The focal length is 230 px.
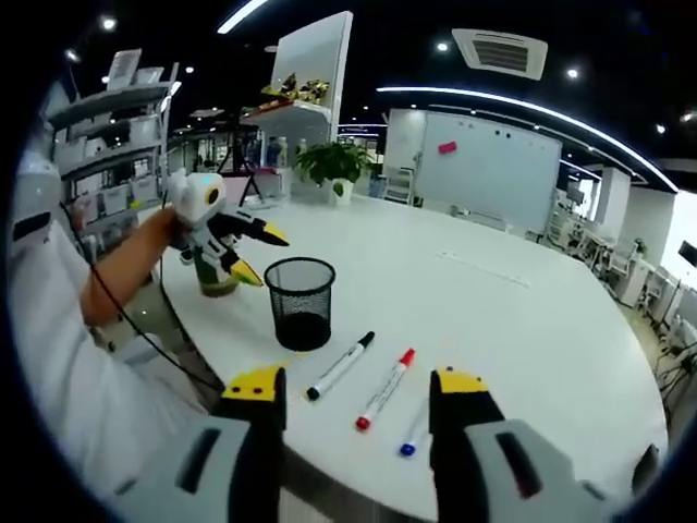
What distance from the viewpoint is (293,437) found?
0.551ft

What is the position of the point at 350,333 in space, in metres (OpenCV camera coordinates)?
(-0.016, 0.105, 0.319)

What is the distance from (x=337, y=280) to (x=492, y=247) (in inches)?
24.23

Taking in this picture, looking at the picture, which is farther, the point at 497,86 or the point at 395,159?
the point at 395,159

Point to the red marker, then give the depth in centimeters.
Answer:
(386, 388), 22.3 centimeters

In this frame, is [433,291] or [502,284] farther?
[502,284]

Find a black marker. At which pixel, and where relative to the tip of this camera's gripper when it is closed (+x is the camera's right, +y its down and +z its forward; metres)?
(340, 364), offset (-0.036, 0.067, 0.125)

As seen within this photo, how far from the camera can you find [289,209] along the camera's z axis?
3.138 feet

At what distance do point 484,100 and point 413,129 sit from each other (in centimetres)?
181.0

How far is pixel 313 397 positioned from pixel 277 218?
0.736 meters

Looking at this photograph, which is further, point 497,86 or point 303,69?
point 497,86

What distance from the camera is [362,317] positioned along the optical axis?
1.174ft

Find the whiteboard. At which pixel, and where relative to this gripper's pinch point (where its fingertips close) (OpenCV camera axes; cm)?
(487, 172), offset (74.3, -58.3, 102.0)

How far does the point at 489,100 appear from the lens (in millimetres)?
3155

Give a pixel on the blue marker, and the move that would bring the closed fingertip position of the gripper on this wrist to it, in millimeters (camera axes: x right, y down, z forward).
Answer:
[412, 427], offset (42, 119, 61)

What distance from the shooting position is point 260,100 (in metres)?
0.916

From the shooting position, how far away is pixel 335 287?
0.433m

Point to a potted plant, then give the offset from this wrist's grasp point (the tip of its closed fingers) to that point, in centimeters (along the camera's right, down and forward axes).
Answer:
(330,165), offset (-14.9, -48.9, 83.9)

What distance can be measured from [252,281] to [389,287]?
0.864 feet

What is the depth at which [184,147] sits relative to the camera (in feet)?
12.582

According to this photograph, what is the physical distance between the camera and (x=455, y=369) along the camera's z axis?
0.264 metres

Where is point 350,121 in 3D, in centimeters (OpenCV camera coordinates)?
(-28.3, -363.6, 518.0)

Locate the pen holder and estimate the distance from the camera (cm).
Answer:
(300, 303), 24.3 cm
